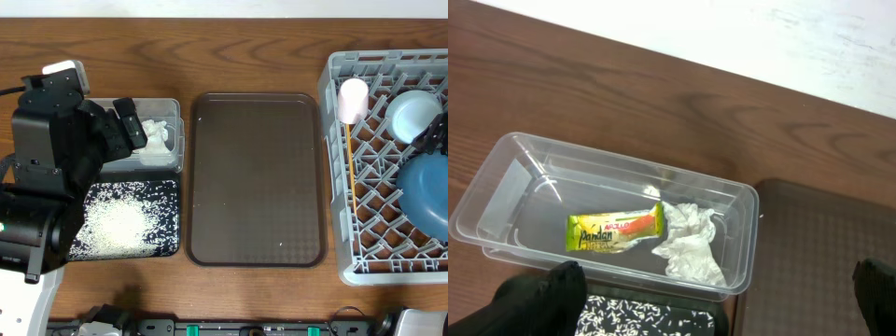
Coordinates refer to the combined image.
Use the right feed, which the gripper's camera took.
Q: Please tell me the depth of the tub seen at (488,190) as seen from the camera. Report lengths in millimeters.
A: approx. 346 millimeters
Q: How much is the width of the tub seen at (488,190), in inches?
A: approx. 6.6 inches
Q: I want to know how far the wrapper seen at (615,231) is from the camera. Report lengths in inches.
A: approx. 16.4 inches
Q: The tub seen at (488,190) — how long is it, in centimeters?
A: approx. 32.2 centimeters
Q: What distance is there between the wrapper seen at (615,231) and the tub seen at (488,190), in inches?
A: approx. 6.1 inches
